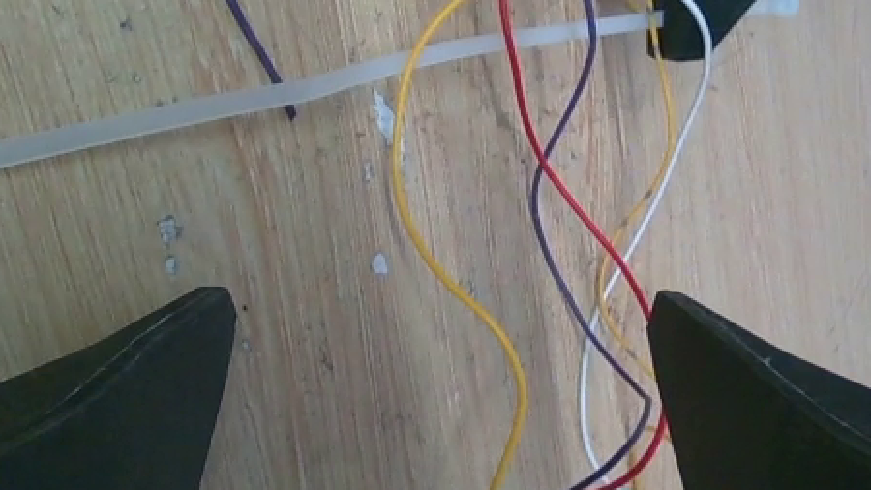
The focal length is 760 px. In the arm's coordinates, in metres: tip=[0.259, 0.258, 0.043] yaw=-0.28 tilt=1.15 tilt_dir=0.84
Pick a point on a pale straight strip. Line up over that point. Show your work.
Pale straight strip: at (22, 150)
Going straight down, the gripper lands at: (318, 306)
Error right in the image ≈ -0.065 m
Error up in the image ≈ 0.029 m
Image right, in the arm's axes = (cos(yaw), sin(yaw)) = (cos(-0.28), sin(-0.28)) = (0.961, -0.276)
Image up, in the arm's axes = (-sin(yaw), cos(yaw)) = (0.276, 0.961)
Move = error right × image right + error up × image up = -0.065 × (0.961, -0.276) + 0.029 × (0.276, 0.961) = (-0.054, 0.046) m
Goal = tip + move = (0.259, 0.258) + (-0.054, 0.046) = (0.205, 0.304) m
Distance to move = √((-0.054)² + 0.046²) = 0.071 m
Already lined up (within 0.02 m)? 0.071 ≥ 0.02, so no
